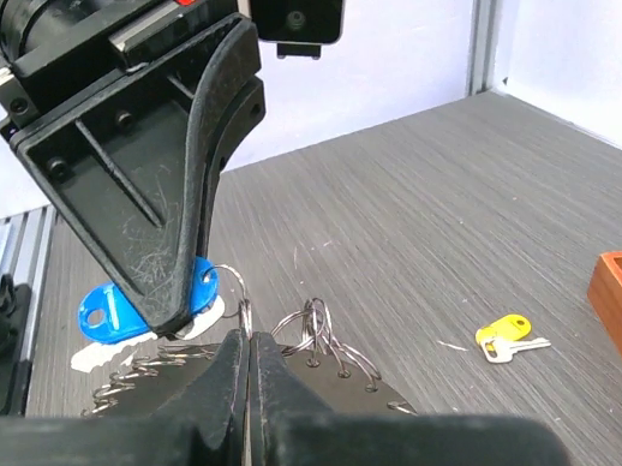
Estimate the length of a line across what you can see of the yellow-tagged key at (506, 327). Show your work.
Physical size ≈ 4.2 cm
Edge pixels: (478, 330), (531, 325)
Size in the image = √((531 − 478)² + (330 − 325)²) = 53 px
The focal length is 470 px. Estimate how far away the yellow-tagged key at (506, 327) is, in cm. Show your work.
Depth = focal length × physical size ÷ size in the image = 470 × 4.2 ÷ 53 = 37.2 cm
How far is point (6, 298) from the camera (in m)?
0.553
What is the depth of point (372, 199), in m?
0.576
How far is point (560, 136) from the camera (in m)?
0.599
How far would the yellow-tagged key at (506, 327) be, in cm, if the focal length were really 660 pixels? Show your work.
Depth = focal length × physical size ÷ size in the image = 660 × 4.2 ÷ 53 = 52.3 cm
